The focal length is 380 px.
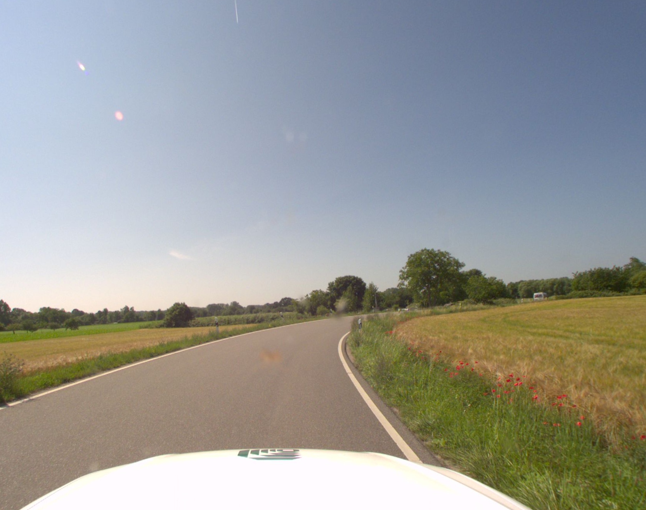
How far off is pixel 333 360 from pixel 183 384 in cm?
472

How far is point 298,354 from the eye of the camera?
12057 mm

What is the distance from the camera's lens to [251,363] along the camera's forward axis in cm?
965

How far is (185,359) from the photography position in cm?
1042

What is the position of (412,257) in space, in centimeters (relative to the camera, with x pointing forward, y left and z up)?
(7657, -1647, -76)

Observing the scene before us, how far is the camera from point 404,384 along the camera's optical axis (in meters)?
6.11

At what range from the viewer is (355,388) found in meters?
6.99

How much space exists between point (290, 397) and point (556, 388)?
3.95 metres

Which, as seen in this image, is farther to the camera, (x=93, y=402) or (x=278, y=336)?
(x=278, y=336)

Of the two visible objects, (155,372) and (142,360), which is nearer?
(155,372)

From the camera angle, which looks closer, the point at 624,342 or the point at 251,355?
the point at 251,355

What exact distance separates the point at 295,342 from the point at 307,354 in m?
4.05

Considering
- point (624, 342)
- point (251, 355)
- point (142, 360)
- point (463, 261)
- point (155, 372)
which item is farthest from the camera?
point (463, 261)

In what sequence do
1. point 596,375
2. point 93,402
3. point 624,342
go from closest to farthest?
point 93,402 → point 596,375 → point 624,342

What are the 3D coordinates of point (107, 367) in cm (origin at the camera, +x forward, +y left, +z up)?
(845, 541, -274)

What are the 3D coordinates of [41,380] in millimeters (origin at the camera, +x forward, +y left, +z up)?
(6364, 5522, -2381)

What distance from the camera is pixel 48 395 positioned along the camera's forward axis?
223 inches

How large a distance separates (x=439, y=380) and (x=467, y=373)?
137 centimetres

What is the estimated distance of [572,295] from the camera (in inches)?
3297

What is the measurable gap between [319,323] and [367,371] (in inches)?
954

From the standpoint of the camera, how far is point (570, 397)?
5.59m

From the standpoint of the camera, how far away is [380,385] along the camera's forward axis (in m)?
7.06

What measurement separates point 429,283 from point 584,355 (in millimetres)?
68076
